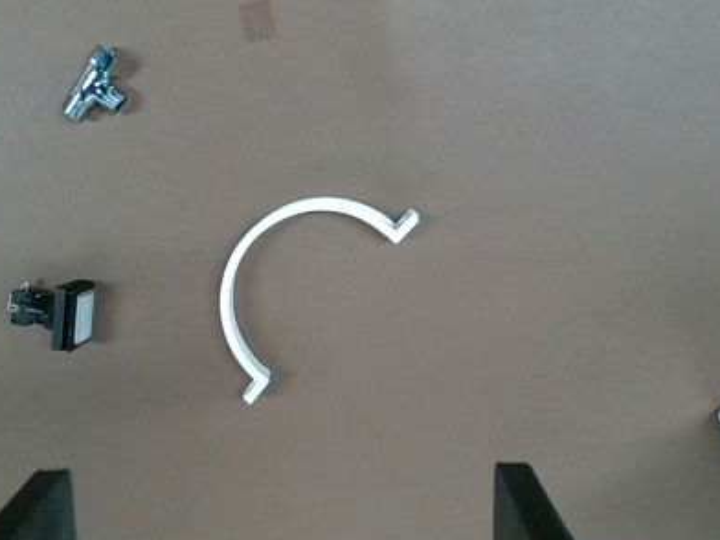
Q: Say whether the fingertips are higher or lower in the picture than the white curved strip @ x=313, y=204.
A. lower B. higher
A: A
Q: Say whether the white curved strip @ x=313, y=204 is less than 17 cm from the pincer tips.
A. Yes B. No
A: B
